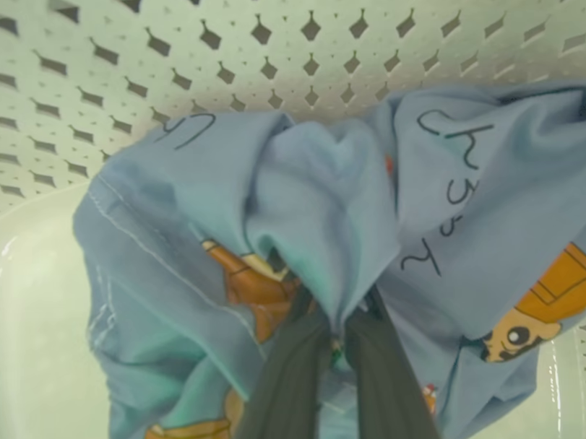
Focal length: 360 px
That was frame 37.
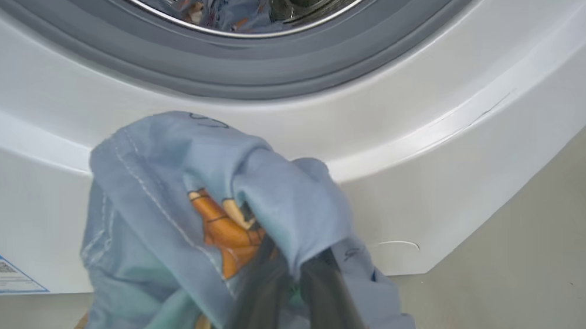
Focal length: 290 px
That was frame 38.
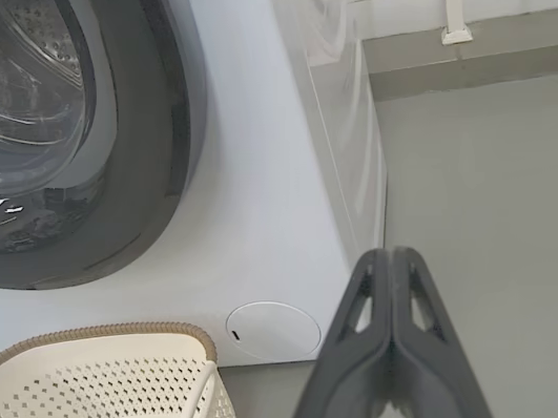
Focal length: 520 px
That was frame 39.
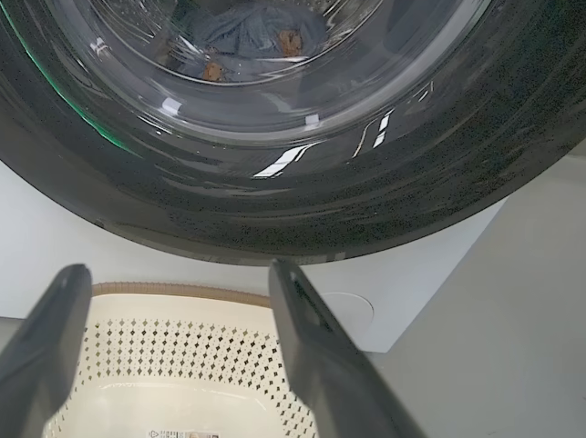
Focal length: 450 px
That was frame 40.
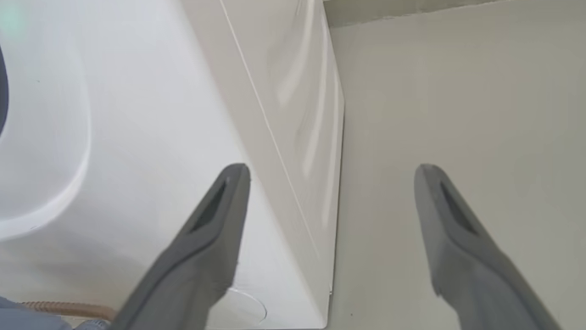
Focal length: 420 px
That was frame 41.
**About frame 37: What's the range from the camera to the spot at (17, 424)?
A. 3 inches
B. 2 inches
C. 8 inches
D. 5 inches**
D.

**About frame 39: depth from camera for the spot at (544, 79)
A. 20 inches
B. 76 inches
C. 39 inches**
C.

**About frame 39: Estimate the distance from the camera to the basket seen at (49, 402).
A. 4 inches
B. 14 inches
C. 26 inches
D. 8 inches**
C.

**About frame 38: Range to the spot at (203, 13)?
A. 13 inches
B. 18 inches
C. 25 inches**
A.

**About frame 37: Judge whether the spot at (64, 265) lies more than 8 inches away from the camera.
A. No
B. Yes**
A.

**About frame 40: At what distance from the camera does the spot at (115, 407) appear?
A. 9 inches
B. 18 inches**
B.

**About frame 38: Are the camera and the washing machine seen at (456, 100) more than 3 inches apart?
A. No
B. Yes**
B.

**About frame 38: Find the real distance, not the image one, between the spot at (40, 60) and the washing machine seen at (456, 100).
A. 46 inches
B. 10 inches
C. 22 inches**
B.

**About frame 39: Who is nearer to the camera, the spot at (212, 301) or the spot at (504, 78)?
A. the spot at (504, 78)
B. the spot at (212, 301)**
B.

